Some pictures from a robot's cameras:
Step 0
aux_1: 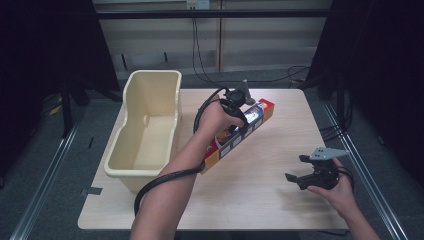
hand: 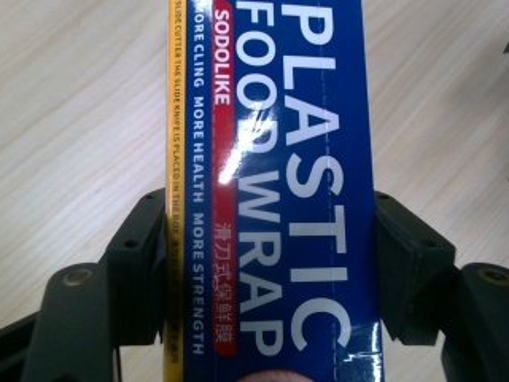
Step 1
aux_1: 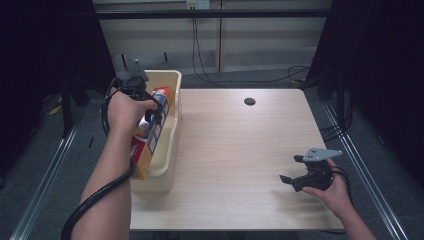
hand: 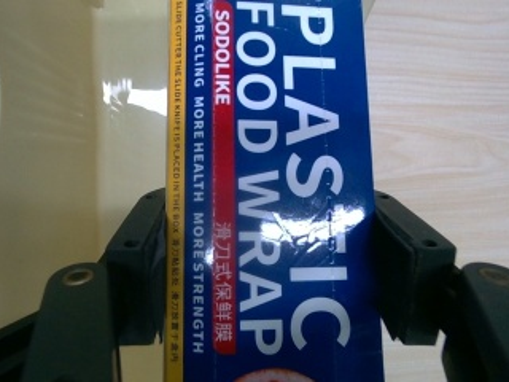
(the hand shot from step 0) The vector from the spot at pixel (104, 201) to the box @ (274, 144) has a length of 6.7 in.
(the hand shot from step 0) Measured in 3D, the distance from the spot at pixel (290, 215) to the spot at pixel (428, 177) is 9.0 in.
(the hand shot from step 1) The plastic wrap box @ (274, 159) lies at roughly 3.5 in from the camera.
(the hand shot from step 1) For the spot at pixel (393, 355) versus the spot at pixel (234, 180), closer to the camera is the spot at pixel (234, 180).
